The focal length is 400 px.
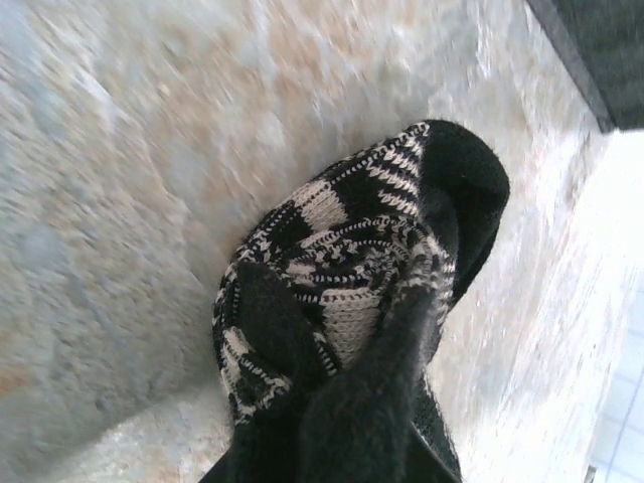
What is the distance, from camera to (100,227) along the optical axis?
74 millimetres

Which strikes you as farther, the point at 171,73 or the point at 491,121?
the point at 491,121

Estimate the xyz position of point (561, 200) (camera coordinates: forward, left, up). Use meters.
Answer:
(0.243, -0.150, 0.026)

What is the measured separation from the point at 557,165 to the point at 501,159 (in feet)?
0.245

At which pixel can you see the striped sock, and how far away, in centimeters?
(352, 253), 9.6 centimeters

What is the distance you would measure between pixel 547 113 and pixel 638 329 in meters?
0.530

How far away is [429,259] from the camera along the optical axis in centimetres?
8.5

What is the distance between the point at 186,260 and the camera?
0.087m

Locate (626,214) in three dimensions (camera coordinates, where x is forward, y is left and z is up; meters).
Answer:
(0.376, -0.295, 0.028)

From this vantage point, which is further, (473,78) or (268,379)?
(473,78)

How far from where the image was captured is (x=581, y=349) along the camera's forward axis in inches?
14.35

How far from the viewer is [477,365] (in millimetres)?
208

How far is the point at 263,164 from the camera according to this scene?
0.312 feet

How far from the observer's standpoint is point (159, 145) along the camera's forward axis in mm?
78

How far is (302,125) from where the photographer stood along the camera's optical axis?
10.0cm

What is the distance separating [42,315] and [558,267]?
0.946ft

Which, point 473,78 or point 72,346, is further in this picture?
point 473,78

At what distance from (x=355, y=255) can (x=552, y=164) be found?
0.593 feet
